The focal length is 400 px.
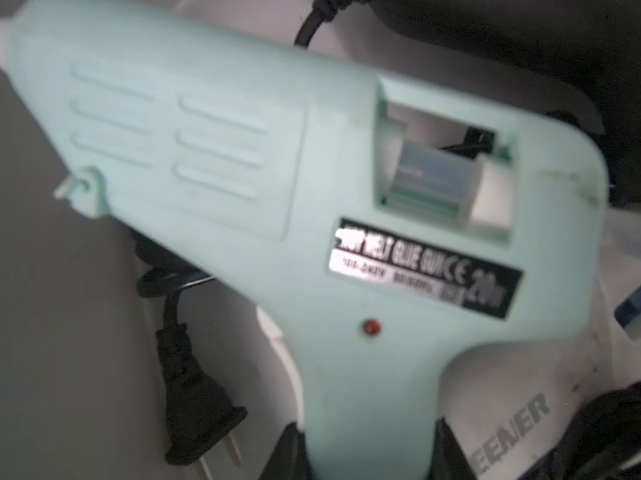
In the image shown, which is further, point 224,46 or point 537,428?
point 537,428

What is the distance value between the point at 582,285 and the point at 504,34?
0.292ft

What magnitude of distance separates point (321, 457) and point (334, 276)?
0.033 metres

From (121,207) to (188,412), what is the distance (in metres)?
0.106

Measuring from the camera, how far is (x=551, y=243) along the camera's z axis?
0.059 metres

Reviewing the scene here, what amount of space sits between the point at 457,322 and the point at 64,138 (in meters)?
0.070

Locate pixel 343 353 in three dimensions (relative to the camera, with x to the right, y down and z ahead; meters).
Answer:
(0.004, 0.018, 0.070)

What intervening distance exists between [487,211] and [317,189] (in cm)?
2.7

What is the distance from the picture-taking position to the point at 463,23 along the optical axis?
0.120m

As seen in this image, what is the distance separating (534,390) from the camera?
12.0 centimetres

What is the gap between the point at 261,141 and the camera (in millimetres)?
63

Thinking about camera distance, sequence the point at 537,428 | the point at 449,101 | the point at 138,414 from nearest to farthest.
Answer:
the point at 449,101
the point at 537,428
the point at 138,414

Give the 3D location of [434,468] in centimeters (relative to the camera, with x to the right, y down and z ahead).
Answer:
(2.1, 3.8, 7.2)

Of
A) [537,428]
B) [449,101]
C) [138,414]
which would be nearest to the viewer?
[449,101]

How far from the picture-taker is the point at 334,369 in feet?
0.235

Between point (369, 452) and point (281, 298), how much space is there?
0.031 metres

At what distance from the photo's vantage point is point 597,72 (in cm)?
11.0

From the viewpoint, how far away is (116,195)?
71 millimetres

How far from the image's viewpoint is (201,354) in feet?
0.553

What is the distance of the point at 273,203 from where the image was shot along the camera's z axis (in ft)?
0.213

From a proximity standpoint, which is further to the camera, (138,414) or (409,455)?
(138,414)

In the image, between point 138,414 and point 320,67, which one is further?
point 138,414

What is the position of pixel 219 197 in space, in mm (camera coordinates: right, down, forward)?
(-16, -7, 67)
